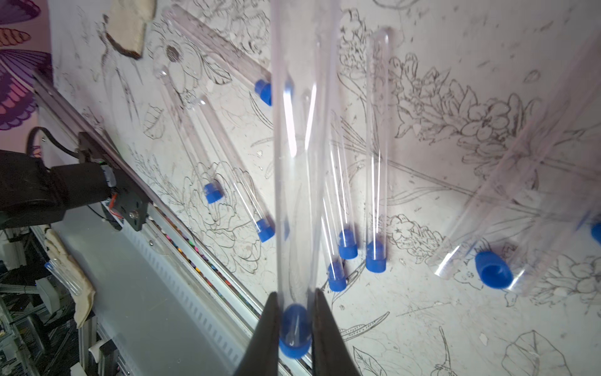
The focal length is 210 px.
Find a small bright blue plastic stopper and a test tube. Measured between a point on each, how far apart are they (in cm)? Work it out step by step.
Small bright blue plastic stopper: pixel (347, 247), depth: about 17.8 cm
Test tube: pixel (228, 56), depth: about 20.5 cm
Gap across the image: about 19.7 cm
Depth gap = 20.5 - 17.8 = 2.7 cm
Distance = sqrt(gap across the image^2 + depth gap^2) = sqrt(19.7^2 + 2.7^2) = 19.9 cm
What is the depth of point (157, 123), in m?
0.281
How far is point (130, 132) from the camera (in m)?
0.316
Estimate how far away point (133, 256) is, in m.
0.391
